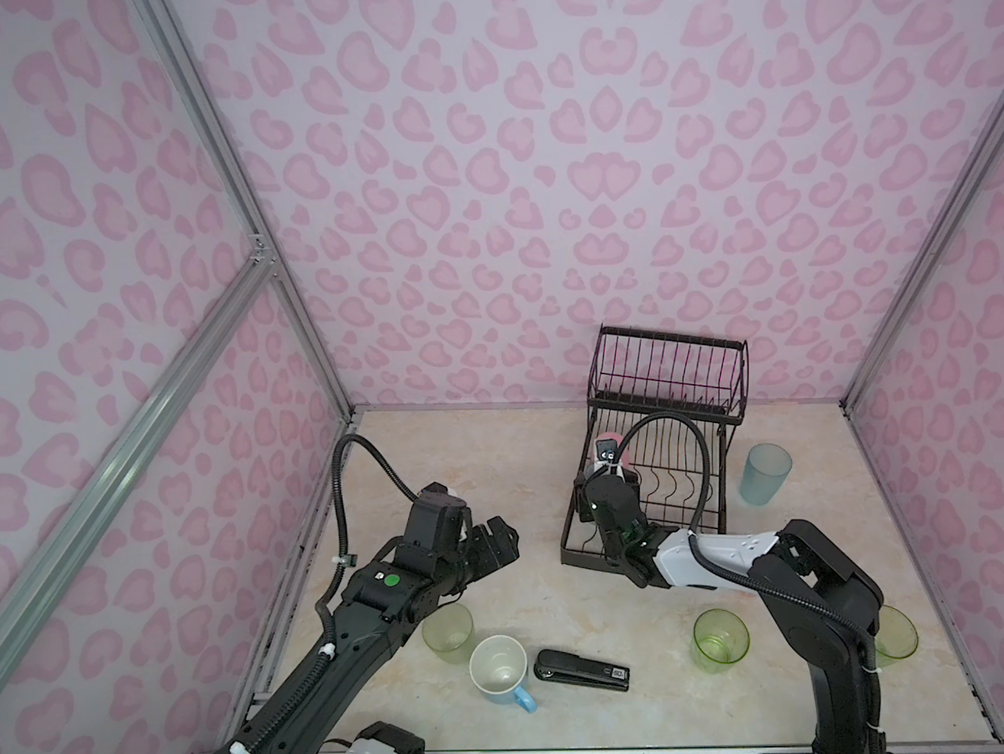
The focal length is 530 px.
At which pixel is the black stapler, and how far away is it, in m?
(563, 667), 0.807 m
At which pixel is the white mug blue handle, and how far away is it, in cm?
(498, 665), 84.9 cm
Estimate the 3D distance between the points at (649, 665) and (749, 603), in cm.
21.2
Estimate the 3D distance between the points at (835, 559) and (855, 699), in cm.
16.0
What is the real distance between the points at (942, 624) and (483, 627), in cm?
81.4
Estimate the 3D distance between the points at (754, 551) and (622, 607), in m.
0.40
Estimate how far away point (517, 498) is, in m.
1.07
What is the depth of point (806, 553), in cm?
58.0
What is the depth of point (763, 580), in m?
0.53
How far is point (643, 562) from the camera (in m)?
0.72
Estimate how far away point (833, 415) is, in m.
1.22
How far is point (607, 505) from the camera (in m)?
0.73
